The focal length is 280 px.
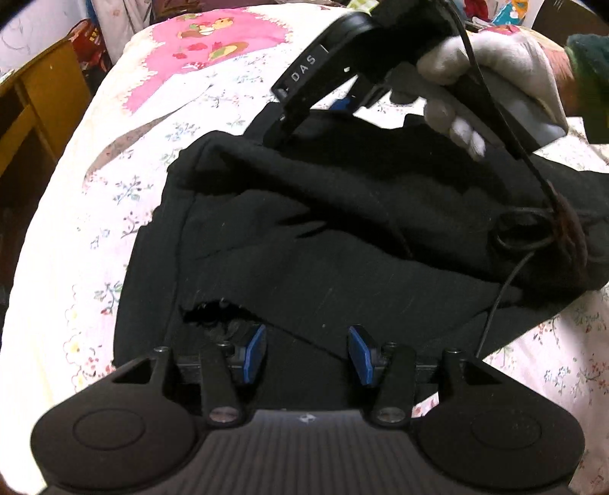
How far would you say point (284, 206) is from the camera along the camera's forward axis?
0.173 m

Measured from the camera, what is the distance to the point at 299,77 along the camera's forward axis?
0.130 m

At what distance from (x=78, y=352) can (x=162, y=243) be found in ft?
0.341

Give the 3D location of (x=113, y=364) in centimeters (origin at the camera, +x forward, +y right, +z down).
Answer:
(13.8, -12.0, 6.4)

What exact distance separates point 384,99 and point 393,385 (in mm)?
373

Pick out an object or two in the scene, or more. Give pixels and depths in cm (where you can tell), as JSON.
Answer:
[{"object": "bed sheet", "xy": [76, 266], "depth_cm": 17.6}, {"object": "thin black cable", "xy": [512, 277]}]

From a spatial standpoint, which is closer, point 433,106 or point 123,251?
point 433,106

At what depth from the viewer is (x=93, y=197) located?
8.46 inches

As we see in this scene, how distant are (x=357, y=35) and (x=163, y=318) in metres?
0.183

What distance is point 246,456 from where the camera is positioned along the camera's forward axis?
0.045 meters

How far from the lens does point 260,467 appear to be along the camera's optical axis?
43 mm

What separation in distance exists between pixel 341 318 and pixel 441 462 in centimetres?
10.8

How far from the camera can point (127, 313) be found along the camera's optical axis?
0.144m

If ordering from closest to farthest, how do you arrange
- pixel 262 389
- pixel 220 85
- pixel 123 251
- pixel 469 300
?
pixel 262 389 → pixel 469 300 → pixel 123 251 → pixel 220 85

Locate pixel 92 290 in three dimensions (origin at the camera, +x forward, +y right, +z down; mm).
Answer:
(167, -161, 20)

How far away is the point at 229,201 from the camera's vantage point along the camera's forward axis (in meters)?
0.178

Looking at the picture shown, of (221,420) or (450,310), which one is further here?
(450,310)

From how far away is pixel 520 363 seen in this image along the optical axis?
15.1 cm
